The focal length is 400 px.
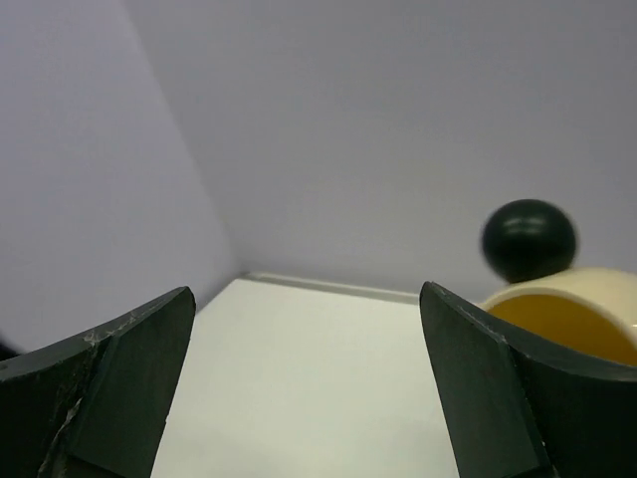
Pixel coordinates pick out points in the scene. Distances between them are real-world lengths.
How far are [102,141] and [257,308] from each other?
0.500m

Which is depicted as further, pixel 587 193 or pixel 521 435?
pixel 587 193

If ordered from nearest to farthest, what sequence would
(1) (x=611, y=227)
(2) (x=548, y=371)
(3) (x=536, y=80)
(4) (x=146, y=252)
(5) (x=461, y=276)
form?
(2) (x=548, y=371), (3) (x=536, y=80), (1) (x=611, y=227), (5) (x=461, y=276), (4) (x=146, y=252)

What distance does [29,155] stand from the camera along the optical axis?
2.359 feet

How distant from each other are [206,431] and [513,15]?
781 millimetres

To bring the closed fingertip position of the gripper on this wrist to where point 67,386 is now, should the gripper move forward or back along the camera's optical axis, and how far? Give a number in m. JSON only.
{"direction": "back", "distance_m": 0.073}

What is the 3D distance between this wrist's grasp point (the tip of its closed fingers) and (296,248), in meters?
0.828

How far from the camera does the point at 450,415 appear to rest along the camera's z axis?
119mm

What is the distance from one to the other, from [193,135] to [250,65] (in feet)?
0.885

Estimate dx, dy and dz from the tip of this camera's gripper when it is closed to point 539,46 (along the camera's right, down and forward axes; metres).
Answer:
(0.293, -0.275, 0.360)

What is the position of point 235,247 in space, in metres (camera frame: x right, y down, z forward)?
(-0.238, 0.016, 1.105)

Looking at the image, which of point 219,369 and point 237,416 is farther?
point 219,369

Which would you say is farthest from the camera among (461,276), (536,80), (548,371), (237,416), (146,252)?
(146,252)

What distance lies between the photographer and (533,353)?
8.1 centimetres

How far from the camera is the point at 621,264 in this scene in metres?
0.607

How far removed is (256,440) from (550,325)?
505 mm

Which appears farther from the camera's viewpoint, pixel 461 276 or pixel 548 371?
pixel 461 276

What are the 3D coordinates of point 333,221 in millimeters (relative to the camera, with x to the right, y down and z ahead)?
(30, -44, 864)

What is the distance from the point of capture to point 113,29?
83.1 centimetres

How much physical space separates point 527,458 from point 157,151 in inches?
39.23

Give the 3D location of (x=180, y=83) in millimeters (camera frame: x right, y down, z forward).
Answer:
(-310, -352, 867)

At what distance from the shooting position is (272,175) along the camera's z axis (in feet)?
2.893

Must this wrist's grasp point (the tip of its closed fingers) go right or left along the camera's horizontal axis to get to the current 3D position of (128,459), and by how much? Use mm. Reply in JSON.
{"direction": "left", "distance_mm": 44}

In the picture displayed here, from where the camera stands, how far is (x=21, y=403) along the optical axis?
65 mm

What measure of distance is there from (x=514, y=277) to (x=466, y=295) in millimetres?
507

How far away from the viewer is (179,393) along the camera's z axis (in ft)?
2.502

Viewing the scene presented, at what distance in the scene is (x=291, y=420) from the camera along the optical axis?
2.121ft
